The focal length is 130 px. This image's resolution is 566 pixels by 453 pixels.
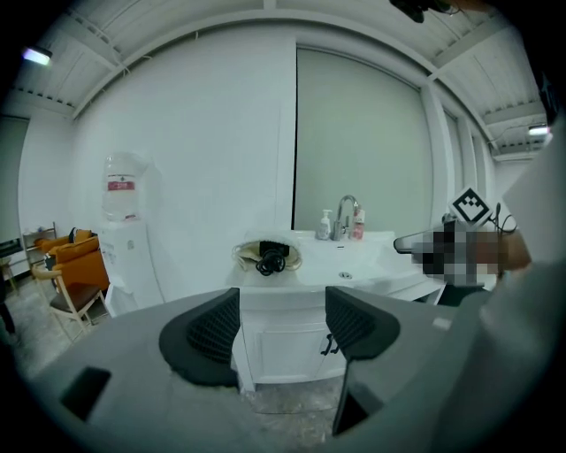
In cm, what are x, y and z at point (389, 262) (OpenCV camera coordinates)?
(59.2, 21.4, 62.1)

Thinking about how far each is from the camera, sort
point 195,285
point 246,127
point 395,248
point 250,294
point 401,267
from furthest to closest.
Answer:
point 195,285, point 246,127, point 401,267, point 250,294, point 395,248

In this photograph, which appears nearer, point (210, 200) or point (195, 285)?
point (210, 200)

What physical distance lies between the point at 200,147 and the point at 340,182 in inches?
37.94

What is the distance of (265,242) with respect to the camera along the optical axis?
46.6 cm

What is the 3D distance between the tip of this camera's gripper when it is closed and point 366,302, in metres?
0.06

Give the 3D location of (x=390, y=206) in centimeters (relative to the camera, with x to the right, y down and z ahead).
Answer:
(88.1, -14.7, 93.2)

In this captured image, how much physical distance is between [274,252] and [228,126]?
79.6 centimetres

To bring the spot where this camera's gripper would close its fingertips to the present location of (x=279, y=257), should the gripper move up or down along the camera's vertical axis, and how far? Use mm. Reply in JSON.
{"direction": "down", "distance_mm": 48}

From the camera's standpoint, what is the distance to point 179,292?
826 millimetres

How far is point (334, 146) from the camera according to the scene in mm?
859

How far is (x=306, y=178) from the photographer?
2.906ft

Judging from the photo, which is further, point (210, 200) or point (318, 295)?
point (210, 200)

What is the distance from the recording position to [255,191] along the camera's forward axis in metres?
0.73

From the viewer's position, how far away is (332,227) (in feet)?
2.45

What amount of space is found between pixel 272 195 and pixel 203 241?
52.5 centimetres

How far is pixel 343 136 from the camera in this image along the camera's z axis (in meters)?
0.85

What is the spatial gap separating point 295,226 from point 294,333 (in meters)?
0.67

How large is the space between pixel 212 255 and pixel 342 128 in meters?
1.29

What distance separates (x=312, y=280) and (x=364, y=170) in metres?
0.88

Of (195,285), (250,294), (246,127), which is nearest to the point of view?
(250,294)

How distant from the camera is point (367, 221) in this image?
3.083ft

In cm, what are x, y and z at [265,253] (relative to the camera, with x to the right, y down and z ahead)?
(-5.5, 8.8, 39.4)

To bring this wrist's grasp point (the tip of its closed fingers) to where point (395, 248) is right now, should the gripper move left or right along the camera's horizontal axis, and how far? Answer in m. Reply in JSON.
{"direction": "right", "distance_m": 0.207}

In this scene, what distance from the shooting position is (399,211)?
945mm

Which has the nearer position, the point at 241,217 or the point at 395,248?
the point at 395,248

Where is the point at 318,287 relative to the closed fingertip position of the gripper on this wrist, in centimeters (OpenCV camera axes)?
(7.6, 10.1, 18.9)
